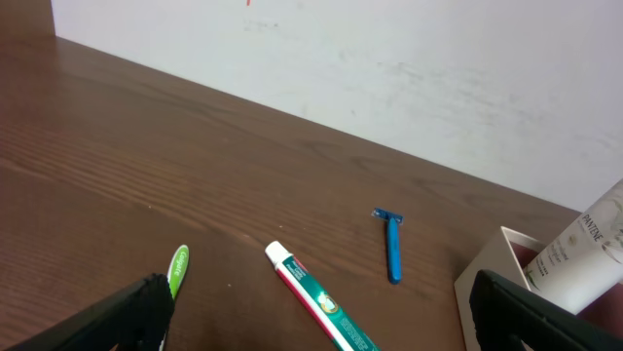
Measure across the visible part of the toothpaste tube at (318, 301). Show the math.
Real size ≈ 2.1 cm
Edges: (309, 311), (327, 293)
Size in pixels = √((327 − 309)² + (311 − 293)²) = 25 px
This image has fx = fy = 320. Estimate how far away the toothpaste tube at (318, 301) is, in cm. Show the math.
Distance = focal length × real size ÷ size in pixels = 320 × 2.1 ÷ 25 = 26.9 cm
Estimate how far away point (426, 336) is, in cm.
28.9
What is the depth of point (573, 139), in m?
0.56
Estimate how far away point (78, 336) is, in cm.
6.2
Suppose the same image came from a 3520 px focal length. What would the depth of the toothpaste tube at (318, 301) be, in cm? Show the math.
Distance = focal length × real size ÷ size in pixels = 3520 × 2.1 ÷ 25 = 295.7 cm
